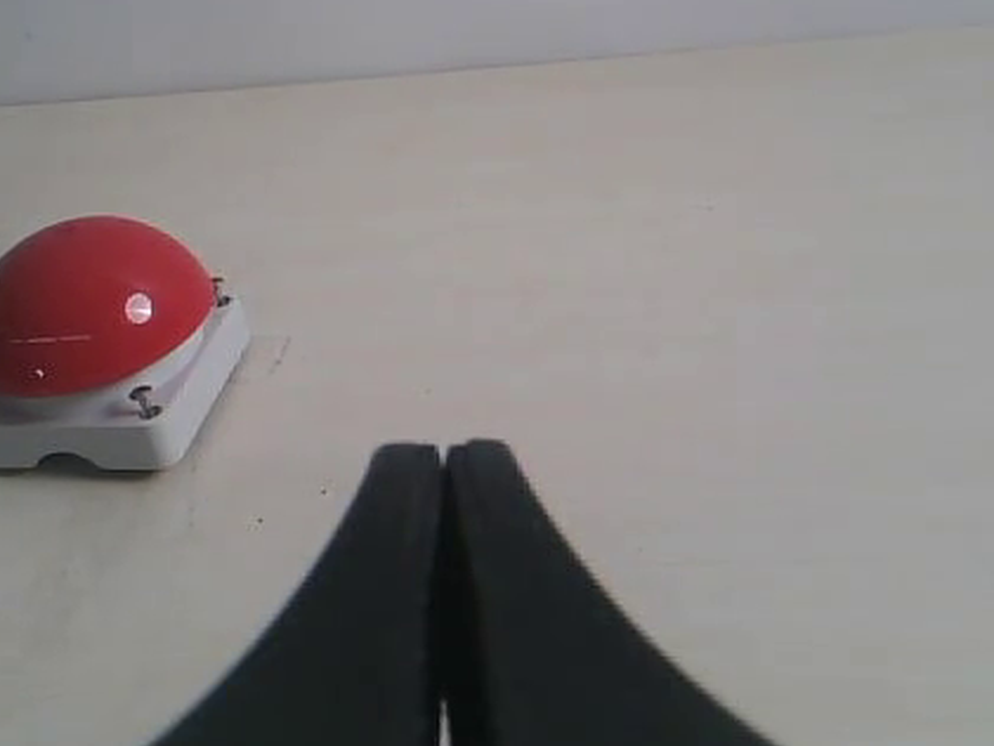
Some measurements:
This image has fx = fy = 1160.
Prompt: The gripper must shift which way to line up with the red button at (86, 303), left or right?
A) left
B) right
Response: A

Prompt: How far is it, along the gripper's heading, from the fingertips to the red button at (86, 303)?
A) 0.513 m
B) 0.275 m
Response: B

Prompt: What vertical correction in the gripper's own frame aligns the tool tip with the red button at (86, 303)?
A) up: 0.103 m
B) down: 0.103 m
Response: B

